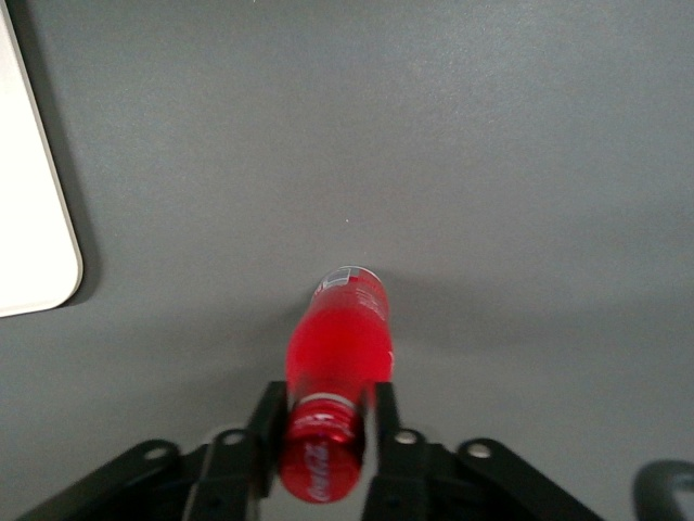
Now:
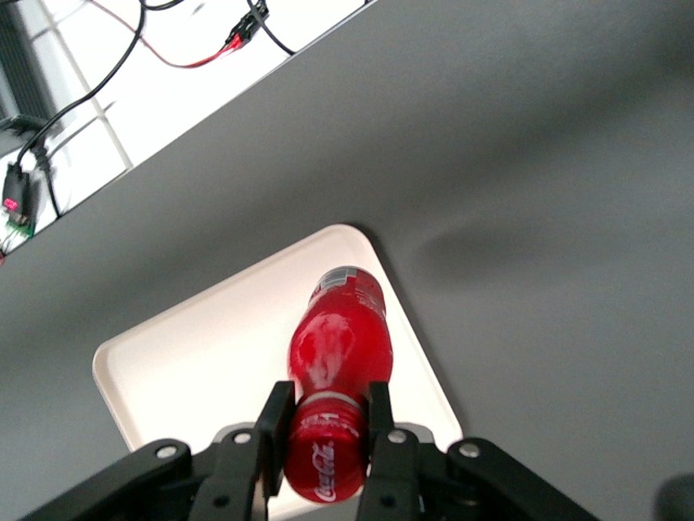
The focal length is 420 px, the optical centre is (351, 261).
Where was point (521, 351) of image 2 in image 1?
[176, 170]
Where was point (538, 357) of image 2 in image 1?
[196, 185]
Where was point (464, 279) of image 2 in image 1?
[120, 46]
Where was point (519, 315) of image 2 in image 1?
[184, 119]
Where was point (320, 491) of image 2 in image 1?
moved
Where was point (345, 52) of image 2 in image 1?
out of view
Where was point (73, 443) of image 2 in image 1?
out of view
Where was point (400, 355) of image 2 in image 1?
[12, 135]
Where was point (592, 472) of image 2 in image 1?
[233, 351]
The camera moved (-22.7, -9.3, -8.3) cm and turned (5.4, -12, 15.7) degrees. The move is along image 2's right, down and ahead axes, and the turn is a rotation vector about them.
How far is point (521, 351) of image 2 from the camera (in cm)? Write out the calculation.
In image 1: (176, 170)
Lens distortion: small
Without the rotation = (176, 170) rotated by (-5.4, 12, -15.7) degrees = (261, 250)
Disparity in x = 261 - 521 = -260 px
Pixels from centre = 261 - 351 = -90 px
Depth = (focal length * move right - pixels from centre * move ahead) / disparity = (420 * (-22.7) - (-90) * (-8.3)) / (-260) = (-9534 - 747) / (-260) = -10281 / (-260) = 39.5 cm
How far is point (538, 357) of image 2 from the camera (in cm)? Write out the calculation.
In image 1: (196, 185)
Lens distortion: small
Without the rotation = (196, 185) rotated by (-5.4, 12, -15.7) degrees = (282, 258)
Disparity in x = 282 - 538 = -256 px
Pixels from centre = 282 - 351 = -69 px
Depth = (focal length * move right - pixels from centre * move ahead) / disparity = (420 * (-22.7) - (-69) * (-8.3)) / (-256) = (-9534 - 572.7) / (-256) = -10106.7 / (-256) = 39.5 cm
